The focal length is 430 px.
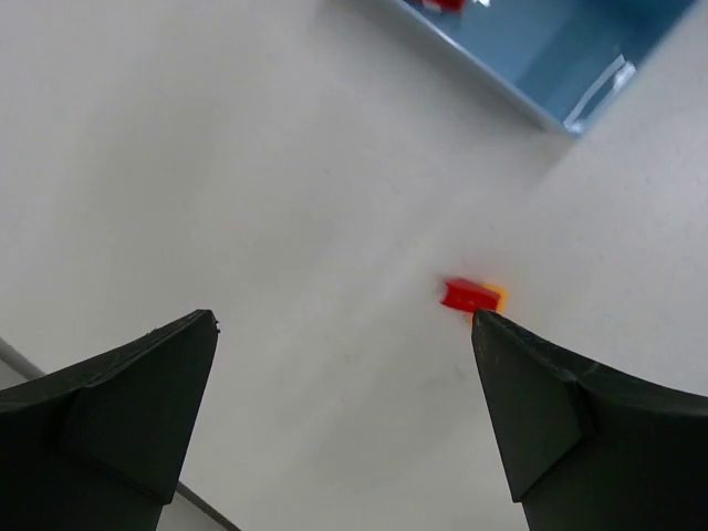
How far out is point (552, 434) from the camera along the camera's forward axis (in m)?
0.091

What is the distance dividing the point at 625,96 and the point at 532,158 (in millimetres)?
57

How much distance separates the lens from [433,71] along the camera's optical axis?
0.843 ft

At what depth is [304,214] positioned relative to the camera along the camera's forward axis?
0.305 m

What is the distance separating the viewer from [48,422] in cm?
7.1

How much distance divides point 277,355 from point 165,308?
10.4 cm

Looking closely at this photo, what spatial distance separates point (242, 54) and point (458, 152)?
0.154 meters

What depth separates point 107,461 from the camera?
87mm

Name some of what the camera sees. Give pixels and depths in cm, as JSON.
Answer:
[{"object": "loose red-and-orange lego", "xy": [472, 295], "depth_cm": 27.9}]

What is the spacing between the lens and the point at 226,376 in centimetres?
36.9

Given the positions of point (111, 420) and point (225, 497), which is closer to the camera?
point (111, 420)

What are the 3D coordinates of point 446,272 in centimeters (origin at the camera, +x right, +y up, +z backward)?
(6.0, -0.1, -29.4)

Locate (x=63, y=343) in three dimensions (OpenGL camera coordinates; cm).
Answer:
(-27.7, -6.8, -40.5)

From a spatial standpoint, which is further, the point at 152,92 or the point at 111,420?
the point at 152,92

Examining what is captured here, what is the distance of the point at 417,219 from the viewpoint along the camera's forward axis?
0.287 metres

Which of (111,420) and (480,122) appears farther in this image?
(480,122)

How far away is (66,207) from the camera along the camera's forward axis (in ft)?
1.158

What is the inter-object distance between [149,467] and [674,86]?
295mm
